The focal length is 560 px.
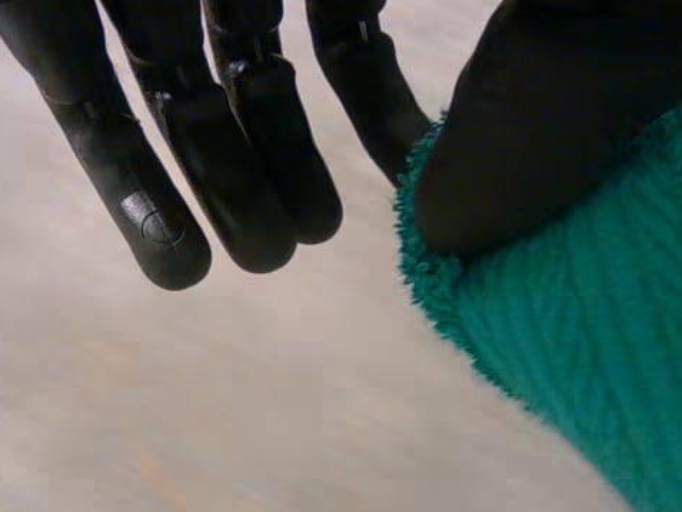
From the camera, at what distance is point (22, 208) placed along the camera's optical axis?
0.695 metres

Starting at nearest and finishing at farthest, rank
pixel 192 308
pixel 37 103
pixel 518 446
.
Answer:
1. pixel 518 446
2. pixel 192 308
3. pixel 37 103

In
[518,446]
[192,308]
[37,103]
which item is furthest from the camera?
[37,103]

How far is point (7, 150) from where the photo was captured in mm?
733

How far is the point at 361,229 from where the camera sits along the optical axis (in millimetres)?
588

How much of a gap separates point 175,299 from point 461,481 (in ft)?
1.130

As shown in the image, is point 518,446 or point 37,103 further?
point 37,103

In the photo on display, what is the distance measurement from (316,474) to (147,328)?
0.791 feet

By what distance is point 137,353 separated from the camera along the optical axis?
59.4cm

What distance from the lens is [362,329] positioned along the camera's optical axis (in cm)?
55.2

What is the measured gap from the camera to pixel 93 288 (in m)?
0.633

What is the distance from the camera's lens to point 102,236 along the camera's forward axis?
65.4cm

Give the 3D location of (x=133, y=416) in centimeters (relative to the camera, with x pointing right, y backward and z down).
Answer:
(-21.6, -57.2, 16.8)

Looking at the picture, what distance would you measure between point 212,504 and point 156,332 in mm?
188

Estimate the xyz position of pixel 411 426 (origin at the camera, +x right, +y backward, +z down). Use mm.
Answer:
(64, -512, 157)

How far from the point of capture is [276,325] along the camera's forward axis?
1.875ft

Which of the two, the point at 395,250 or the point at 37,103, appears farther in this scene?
the point at 37,103

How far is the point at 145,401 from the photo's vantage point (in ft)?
1.886

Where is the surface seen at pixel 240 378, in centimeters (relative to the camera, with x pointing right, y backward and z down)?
(-10.1, -56.1, 12.4)

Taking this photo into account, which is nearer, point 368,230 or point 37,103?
point 368,230

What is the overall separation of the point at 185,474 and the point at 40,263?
0.316 m

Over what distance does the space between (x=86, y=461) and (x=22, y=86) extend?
0.521 m

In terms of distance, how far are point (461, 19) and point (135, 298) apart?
482mm
